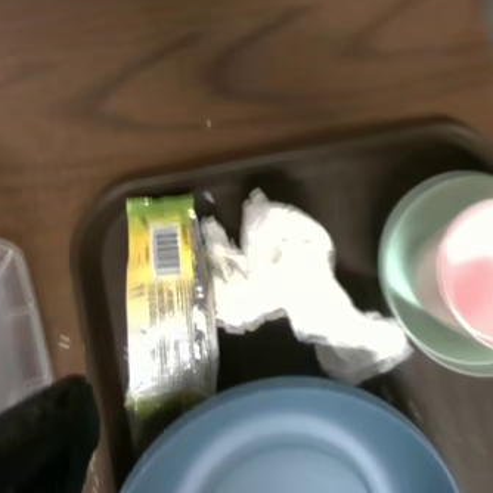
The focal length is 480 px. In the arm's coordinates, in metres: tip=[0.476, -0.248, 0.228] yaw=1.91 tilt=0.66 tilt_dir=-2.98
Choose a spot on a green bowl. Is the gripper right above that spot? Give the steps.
Green bowl: at (425, 211)
Where the gripper would land: (259, 344)
Offset right in the picture ~ 0.098 m
Offset up in the picture ~ 0.083 m
Picture right, in the arm's axes = (cos(yaw), sin(yaw)) = (cos(1.91), sin(1.91)) = (-0.333, 0.943)
Picture up, in the arm's axes = (-sin(yaw), cos(yaw)) = (-0.943, -0.333)
Move = offset right * picture right + offset up * picture up = 0.098 * (-0.333, 0.943) + 0.083 * (-0.943, -0.333) = (-0.111, 0.065) m
New position = tip + move = (0.476, -0.248) + (-0.111, 0.065) = (0.365, -0.183) m
Distance to move = sqrt((-0.111)**2 + 0.065**2) = 0.129 m
Lined up (within 0.02 m)? 0.129 >= 0.02, so no
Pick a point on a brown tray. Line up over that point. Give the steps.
Brown tray: at (346, 177)
Where the gripper would land: (259, 344)
Offset right in the picture ~ 0.058 m
Offset up in the picture ~ 0.116 m
Picture right, in the arm's axes = (cos(yaw), sin(yaw)) = (cos(1.91), sin(1.91)) = (-0.333, 0.943)
Picture up, in the arm's axes = (-sin(yaw), cos(yaw)) = (-0.943, -0.333)
Move = offset right * picture right + offset up * picture up = 0.058 * (-0.333, 0.943) + 0.116 * (-0.943, -0.333) = (-0.129, 0.016) m
New position = tip + move = (0.476, -0.248) + (-0.129, 0.016) = (0.347, -0.232) m
Distance to move = sqrt((-0.129)**2 + 0.016**2) = 0.130 m
Lined up before moving (within 0.02 m)? 0.130 >= 0.02, so no
